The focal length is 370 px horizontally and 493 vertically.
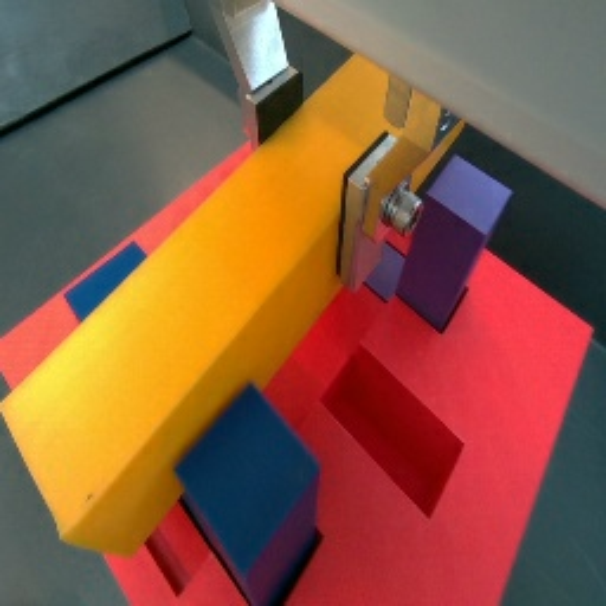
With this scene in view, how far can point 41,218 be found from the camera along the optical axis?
299 millimetres

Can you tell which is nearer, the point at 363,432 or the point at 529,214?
the point at 363,432

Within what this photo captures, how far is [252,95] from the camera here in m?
0.125

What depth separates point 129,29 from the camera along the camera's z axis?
0.401 metres

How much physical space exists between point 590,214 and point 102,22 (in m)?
0.460

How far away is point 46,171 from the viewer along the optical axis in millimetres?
325

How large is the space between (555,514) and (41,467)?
256 mm

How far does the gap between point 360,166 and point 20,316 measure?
0.854 ft

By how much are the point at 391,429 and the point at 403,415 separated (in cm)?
1.7

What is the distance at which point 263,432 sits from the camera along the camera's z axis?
11.3cm

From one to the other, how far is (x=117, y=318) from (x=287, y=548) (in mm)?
77

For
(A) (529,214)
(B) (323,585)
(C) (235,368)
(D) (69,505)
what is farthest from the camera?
(A) (529,214)

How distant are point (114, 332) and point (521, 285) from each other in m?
0.221

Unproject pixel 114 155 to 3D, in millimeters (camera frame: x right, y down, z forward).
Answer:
(-168, -103, 340)

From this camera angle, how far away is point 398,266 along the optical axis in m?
0.235

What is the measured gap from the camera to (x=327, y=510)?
0.157 meters

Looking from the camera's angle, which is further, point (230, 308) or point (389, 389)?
point (389, 389)

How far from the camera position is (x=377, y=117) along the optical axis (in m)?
0.135

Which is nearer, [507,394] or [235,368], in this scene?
[235,368]

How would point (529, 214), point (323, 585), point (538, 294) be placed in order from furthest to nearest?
point (529, 214) → point (538, 294) → point (323, 585)

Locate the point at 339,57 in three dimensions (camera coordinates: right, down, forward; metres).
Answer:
(0.039, -0.163, 0.326)

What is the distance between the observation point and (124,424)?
88 mm

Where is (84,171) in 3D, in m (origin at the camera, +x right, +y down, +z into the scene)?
(-0.190, -0.088, 0.327)
